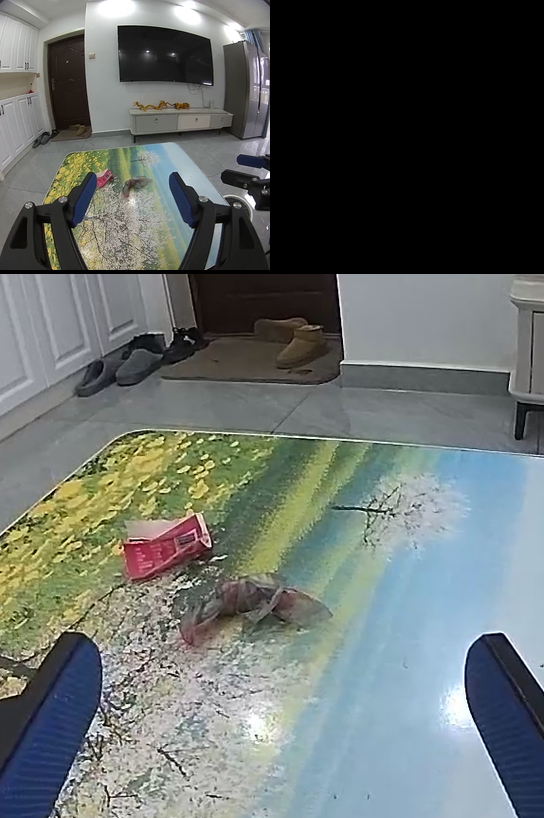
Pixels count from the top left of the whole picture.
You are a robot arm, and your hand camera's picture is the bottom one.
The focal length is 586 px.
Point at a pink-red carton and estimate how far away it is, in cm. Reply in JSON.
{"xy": [168, 546], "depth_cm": 47.8}
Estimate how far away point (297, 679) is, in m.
0.364
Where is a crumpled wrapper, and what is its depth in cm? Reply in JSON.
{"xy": [247, 603], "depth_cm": 41.2}
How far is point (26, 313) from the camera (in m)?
2.039
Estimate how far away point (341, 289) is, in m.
1.886
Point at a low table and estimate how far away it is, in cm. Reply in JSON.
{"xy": [483, 589], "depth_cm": 41.1}
